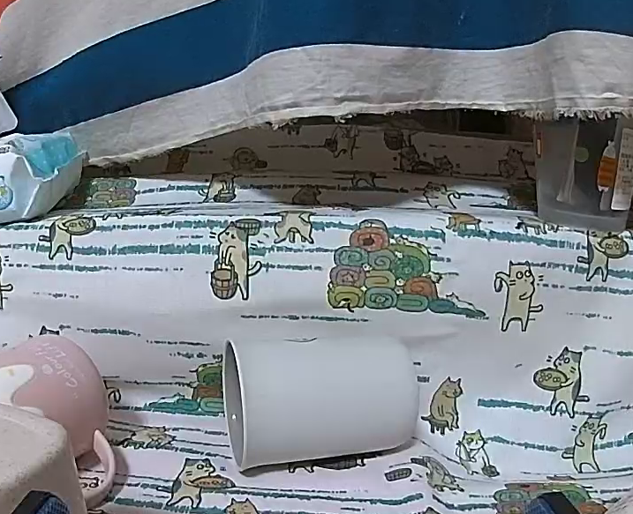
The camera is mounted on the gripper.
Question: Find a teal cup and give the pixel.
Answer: I can't tell, because I don't see any teal cup.

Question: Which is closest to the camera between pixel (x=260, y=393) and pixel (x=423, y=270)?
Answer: Pixel (x=260, y=393) sits closer.

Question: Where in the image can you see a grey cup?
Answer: (x=320, y=401)

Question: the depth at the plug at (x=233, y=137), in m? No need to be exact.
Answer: There isn't a plug in this view.

